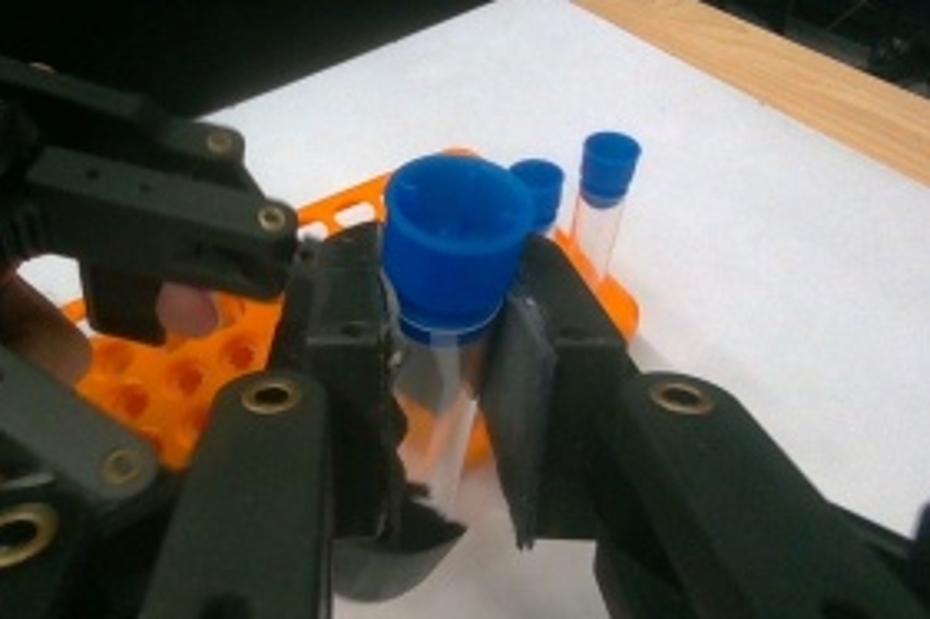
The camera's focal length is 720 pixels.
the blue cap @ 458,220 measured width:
1.4 cm
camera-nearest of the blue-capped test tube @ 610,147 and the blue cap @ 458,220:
the blue cap
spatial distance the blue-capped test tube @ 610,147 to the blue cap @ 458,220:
15.3 cm
